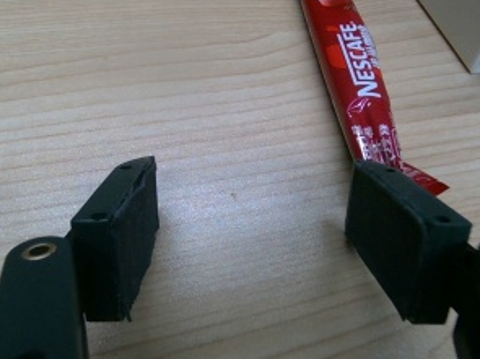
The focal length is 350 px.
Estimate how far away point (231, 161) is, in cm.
12.4
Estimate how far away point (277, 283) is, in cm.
10.4
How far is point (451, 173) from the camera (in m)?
0.12
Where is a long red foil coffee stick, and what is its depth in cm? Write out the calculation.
Pixel: (340, 36)
Opposite edges: (331, 99), (382, 73)
Size in pixels = √((382 - 331)² + (99 - 73)²) = 57 px
Real size ≈ 2.0 cm
Depth = focal length × real size / size in pixels = 350 × 2.0 / 57 = 12.3 cm
